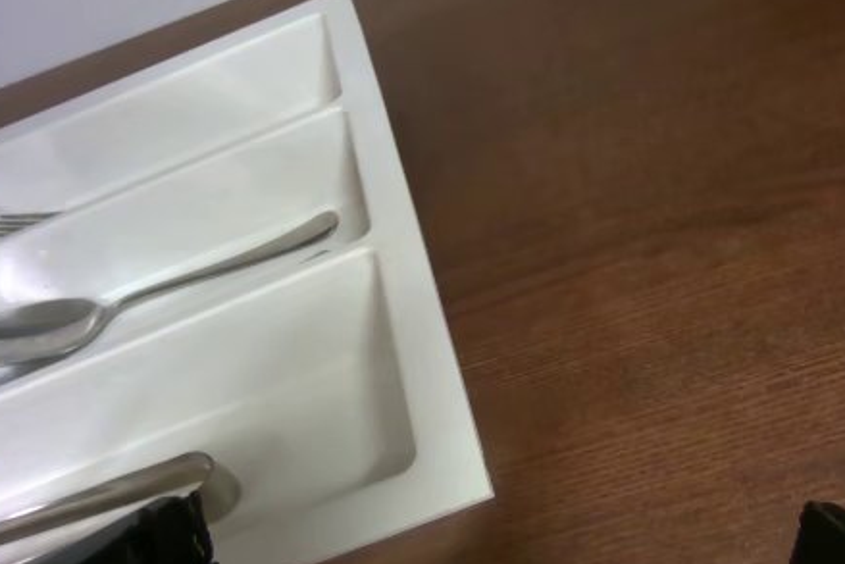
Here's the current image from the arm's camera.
[request] How far are the tips of the gripper jaws from the spoon at pixel (45, 330)?
A: 7.8 in
B: 5.0 in
C: 3.2 in
D: 12.1 in
[reply] D
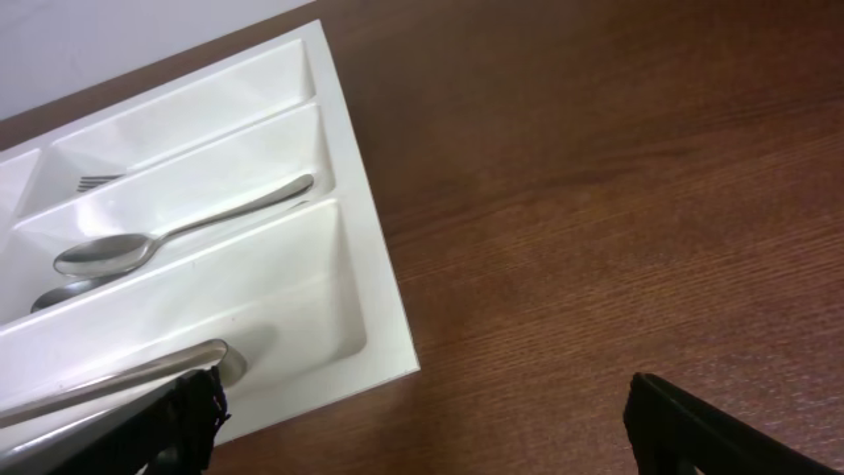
[request] How far are the tips of the gripper jaws from the spoon at pixel (112, 255)?
A: 12.1 in
B: 7.7 in
[reply] A
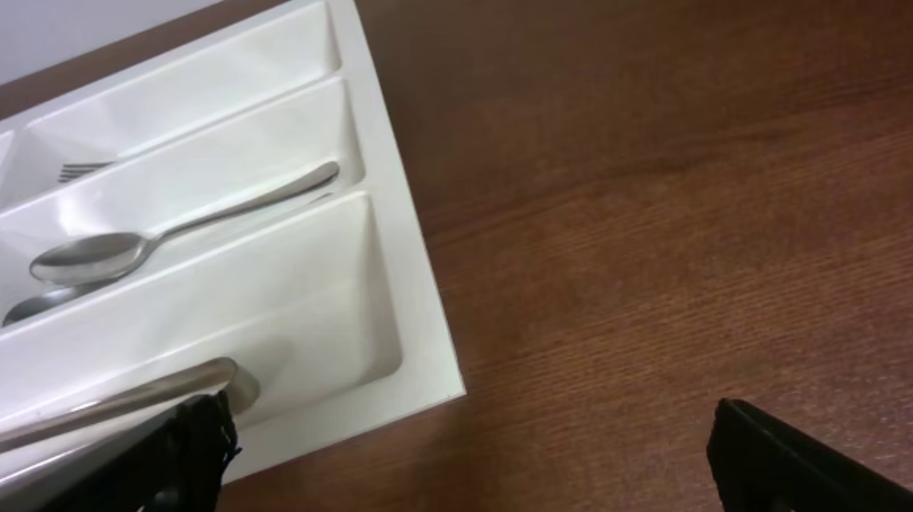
[request] How far are the tips of the gripper jaws from the spoon at pixel (97, 259)?
A: 7.4 in
B: 12.2 in
[reply] B
